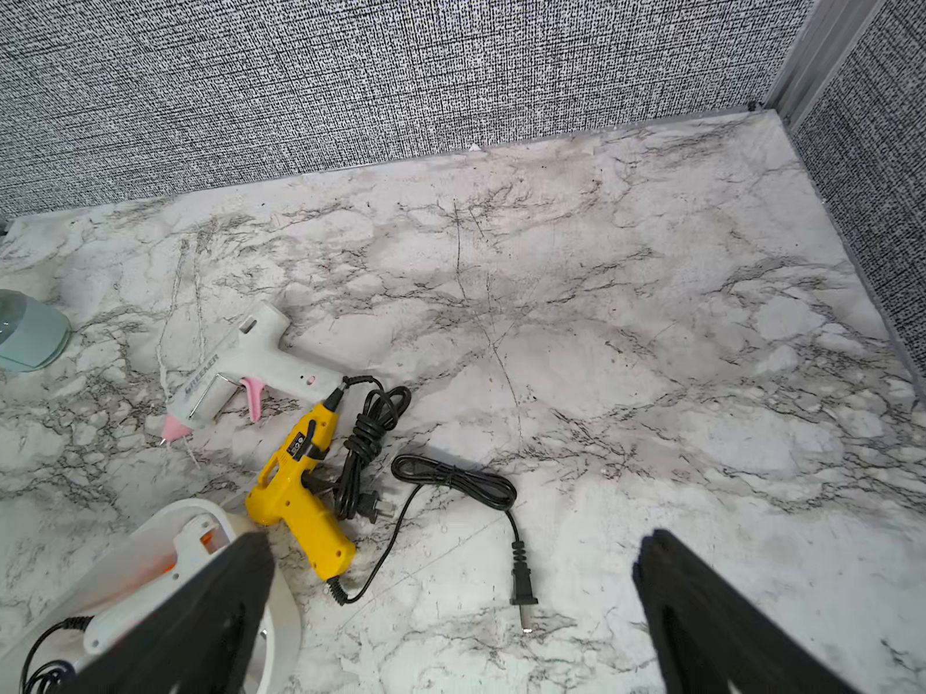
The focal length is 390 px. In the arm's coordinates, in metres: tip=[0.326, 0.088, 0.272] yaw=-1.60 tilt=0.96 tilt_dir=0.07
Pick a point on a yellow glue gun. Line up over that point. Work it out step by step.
Yellow glue gun: at (280, 499)
Where the gripper would land: (502, 560)
Error right in the image ≈ -0.193 m
Error up in the image ≈ 0.044 m
Image right, in the arm's axes = (cos(yaw), sin(yaw)) = (cos(-1.60), sin(-1.60)) = (-0.029, -1.000)
Image up, in the arm's axes = (-sin(yaw), cos(yaw)) = (1.000, -0.029)
Move = error right × image right + error up × image up = -0.193 × (-0.029, -1.000) + 0.044 × (1.000, -0.029) = (0.050, 0.192) m
Target = tip + move = (0.326, 0.088) + (0.050, 0.192) = (0.376, 0.280) m
Distance to move = √(0.050² + 0.192²) = 0.198 m
Lined up before moving (within 0.02 m)? 0.198 ≥ 0.02, so no
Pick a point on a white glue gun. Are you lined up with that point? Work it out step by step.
White glue gun: at (250, 362)
Where the gripper would land: (502, 560)
Error right in the image ≈ -0.249 m
Error up in the image ≈ 0.168 m
Image right, in the arm's axes = (cos(yaw), sin(yaw)) = (cos(-1.60), sin(-1.60)) = (-0.029, -1.000)
Image up, in the arm's axes = (-sin(yaw), cos(yaw)) = (1.000, -0.029)
Move = error right × image right + error up × image up = -0.249 × (-0.029, -1.000) + 0.168 × (1.000, -0.029) = (0.175, 0.244) m
Target = tip + move = (0.326, 0.088) + (0.175, 0.244) = (0.501, 0.332) m
Distance to move = √(0.175² + 0.244²) = 0.300 m
Lined up (within 0.02 m)? 0.300 ≥ 0.02, so no
